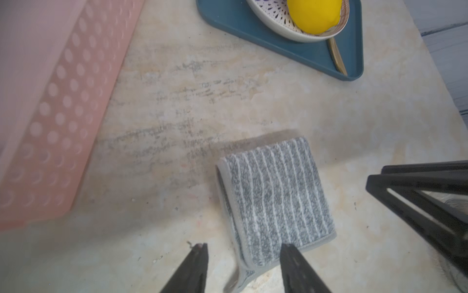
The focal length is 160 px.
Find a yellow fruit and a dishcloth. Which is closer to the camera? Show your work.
Yellow fruit: pixel (314, 14), depth ≈ 24.3 cm
Dishcloth: pixel (273, 202), depth ≈ 18.2 cm
Comparison: 18.2 < 24.3
Answer: dishcloth
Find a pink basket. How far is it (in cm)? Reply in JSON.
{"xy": [57, 84], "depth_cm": 12.0}
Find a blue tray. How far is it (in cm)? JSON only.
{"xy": [229, 15], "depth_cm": 25.4}
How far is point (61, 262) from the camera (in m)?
0.146
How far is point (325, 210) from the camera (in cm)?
20.2
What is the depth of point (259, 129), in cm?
22.8
